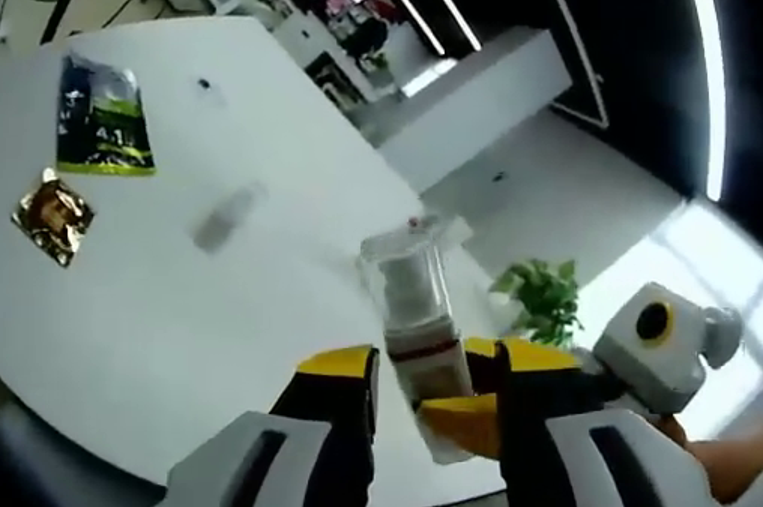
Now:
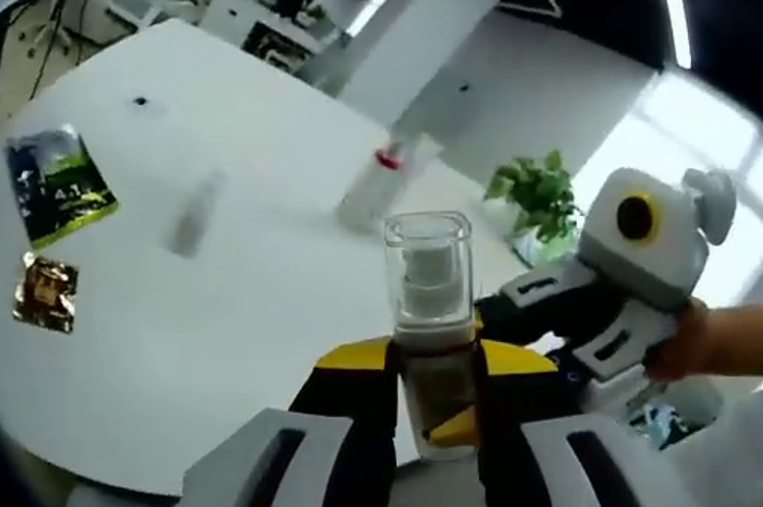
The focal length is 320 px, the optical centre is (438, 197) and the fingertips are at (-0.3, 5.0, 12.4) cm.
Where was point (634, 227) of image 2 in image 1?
[649, 329]
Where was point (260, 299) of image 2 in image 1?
[267, 320]
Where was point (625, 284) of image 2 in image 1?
[627, 380]
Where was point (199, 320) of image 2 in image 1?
[201, 317]
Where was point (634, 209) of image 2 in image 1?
[654, 314]
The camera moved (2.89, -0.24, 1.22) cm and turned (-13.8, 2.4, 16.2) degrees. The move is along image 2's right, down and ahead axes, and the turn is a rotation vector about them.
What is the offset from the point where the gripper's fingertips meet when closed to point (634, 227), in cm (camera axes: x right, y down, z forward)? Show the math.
Same point in image 1: (649, 329)
Lens distortion: too large to triangulate
Depth by eye ~ 13.7 cm
Right of the camera ~ 9.8 cm
Down from the camera ~ 1.5 cm
Offset = (right, down, depth) - fingertips = (9.8, 1.5, 13.7) - (-0.3, 5.0, 12.4) = (10.1, -3.5, 1.3) cm
Would the fingertips close on that exact spot? no
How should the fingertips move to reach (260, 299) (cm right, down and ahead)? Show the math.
Same point in image 1: (267, 320)
Lens distortion: too large to triangulate
Depth by eye ~ 26.6 cm
Right of the camera ~ -17.4 cm
Down from the camera ~ 9.9 cm
Offset = (right, down, depth) - fingertips = (-17.4, 9.9, 26.6) - (-0.3, 5.0, 12.4) = (-17.1, 4.9, 14.2) cm
Would the fingertips close on that exact spot? no
